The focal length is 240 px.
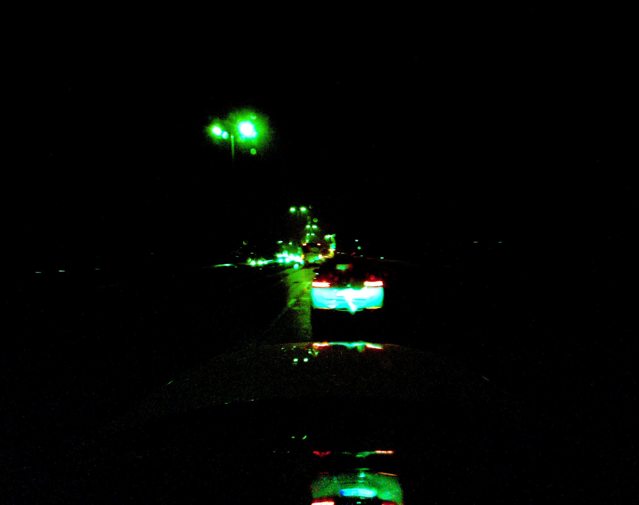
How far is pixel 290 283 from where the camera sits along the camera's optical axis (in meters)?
12.6

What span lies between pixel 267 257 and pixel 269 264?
47.5 meters

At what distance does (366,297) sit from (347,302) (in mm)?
428

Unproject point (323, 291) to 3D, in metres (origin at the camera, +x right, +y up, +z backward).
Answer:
(-0.02, -0.86, -5.20)

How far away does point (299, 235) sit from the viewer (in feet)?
150

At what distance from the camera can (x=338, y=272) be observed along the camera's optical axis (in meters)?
5.19

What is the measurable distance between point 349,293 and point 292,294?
14.7 ft

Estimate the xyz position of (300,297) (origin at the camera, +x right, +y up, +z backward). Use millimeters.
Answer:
(-849, -1640, -8574)

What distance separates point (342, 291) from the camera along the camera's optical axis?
513 cm

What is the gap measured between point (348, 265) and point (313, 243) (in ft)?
86.8

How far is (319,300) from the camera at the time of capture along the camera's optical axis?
203 inches

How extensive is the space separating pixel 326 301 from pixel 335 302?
0.64ft

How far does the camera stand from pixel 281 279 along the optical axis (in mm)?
14828

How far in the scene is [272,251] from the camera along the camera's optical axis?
69.3 meters

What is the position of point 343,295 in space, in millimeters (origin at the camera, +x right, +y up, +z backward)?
(407, -925, -5100)

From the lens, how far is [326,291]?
5182 mm

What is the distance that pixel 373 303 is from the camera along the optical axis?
5111mm
